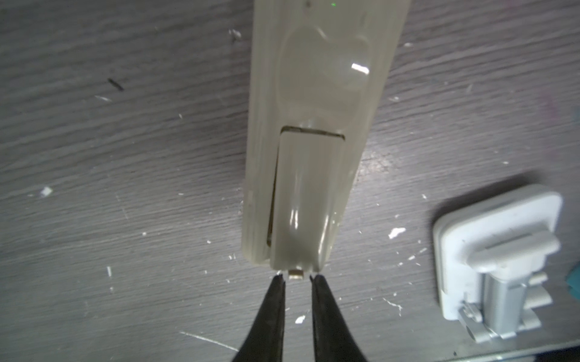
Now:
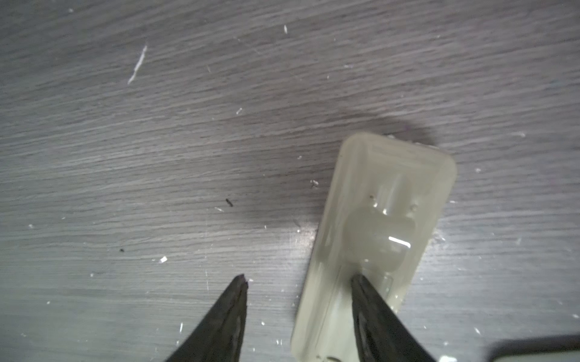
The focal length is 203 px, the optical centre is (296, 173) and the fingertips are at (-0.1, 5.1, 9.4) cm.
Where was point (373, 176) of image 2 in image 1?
out of view
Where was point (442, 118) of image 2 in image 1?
out of view
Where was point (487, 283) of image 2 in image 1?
[436, 144]
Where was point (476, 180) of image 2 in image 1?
[434, 9]
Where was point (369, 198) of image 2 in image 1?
[307, 7]
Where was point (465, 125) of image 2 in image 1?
out of view
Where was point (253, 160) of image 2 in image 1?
[134, 5]
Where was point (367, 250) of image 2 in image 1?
[313, 94]
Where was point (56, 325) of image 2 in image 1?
out of view
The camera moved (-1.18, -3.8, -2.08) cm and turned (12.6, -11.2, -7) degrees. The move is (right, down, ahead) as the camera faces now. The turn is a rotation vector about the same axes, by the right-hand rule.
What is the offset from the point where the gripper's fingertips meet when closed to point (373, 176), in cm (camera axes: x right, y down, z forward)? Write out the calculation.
In image 1: out of view, so can't triangulate
Depth by eye ≈ 8.7 cm
Right of the camera = (x - centre x) * depth / focal length = (373 - 296) * 8.7 / 203 = 3.3 cm
Down from the camera = (y - centre y) * depth / focal length = (176 - 173) * 8.7 / 203 = 0.1 cm
Offset = (right, down, depth) - fingertips = (3.3, 0.1, 8.7) - (-0.1, 5.1, 9.4) = (3.4, -5.0, -0.7) cm
Is that point where the fingertips would close? no
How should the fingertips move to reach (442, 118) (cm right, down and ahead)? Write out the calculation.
In image 1: out of view, so can't triangulate
Depth by eye ≈ 9.3 cm
Right of the camera ≈ 6.7 cm
Down from the camera ≈ -2.3 cm
Offset = (right, down, depth) - fingertips = (6.7, -2.3, 9.3) - (-0.1, 5.1, 9.4) = (6.8, -7.4, -0.1) cm
Is that point where the fingertips would close? no
